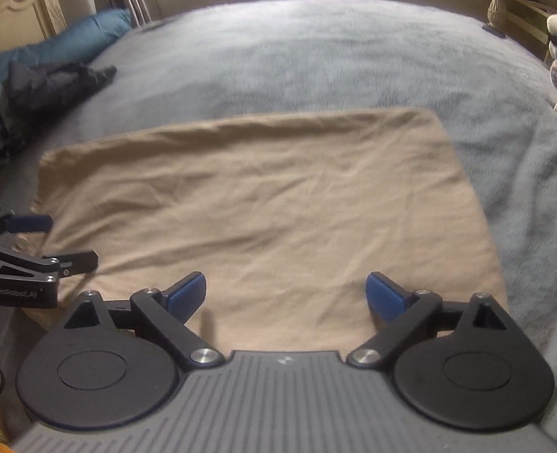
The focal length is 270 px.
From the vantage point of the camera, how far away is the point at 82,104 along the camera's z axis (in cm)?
42.3

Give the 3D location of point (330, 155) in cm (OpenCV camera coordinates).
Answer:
(4.2, -5.8, 21.6)

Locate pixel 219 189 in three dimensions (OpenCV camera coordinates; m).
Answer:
(-0.045, -0.028, 0.204)

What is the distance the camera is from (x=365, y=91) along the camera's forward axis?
0.915ft

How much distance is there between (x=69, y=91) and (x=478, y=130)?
0.69 meters

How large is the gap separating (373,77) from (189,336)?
0.35 m

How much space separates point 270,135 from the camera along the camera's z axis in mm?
236

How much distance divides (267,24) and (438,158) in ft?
1.89

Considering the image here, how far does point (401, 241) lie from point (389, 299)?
7.0cm

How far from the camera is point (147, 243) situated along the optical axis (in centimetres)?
18.0

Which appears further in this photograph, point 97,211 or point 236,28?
point 236,28

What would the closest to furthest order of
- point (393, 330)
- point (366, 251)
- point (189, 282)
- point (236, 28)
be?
1. point (393, 330)
2. point (189, 282)
3. point (366, 251)
4. point (236, 28)

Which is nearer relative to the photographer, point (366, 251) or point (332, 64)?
point (366, 251)

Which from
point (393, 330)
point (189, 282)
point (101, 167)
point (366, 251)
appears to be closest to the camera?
point (393, 330)

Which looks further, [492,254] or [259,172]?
[259,172]

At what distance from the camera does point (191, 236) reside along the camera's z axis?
18.1cm

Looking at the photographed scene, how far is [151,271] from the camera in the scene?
0.568 feet

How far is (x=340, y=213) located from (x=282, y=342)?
0.09 meters

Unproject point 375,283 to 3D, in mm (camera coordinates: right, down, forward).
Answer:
(45, 27, 120)

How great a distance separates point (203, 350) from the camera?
0.06 meters

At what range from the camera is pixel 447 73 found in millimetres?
312

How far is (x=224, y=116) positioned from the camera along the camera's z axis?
27.3cm

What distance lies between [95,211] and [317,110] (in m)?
0.23
